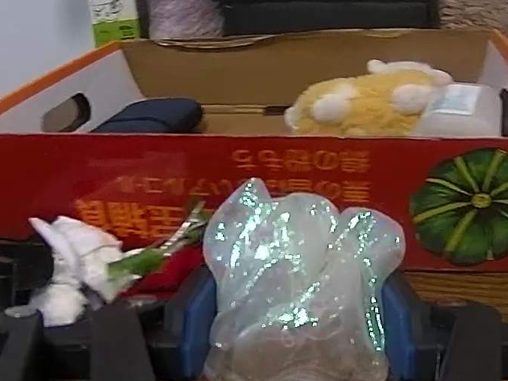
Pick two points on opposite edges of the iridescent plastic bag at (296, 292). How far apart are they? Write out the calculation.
Physical size ≈ 4.7 cm
Edge pixels: (285, 380), (310, 194)
Size in the image = √((310 - 285)² + (380 - 194)²) = 188 px
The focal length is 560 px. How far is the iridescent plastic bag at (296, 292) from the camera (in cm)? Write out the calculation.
Depth = focal length · physical size / size in the image = 560 · 4.7 / 188 = 14.0 cm
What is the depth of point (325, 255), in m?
0.13
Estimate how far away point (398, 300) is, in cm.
11.8
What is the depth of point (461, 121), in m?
0.26
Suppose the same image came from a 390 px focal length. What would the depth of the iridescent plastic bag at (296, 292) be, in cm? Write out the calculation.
Depth = focal length · physical size / size in the image = 390 · 4.7 / 188 = 9.8 cm
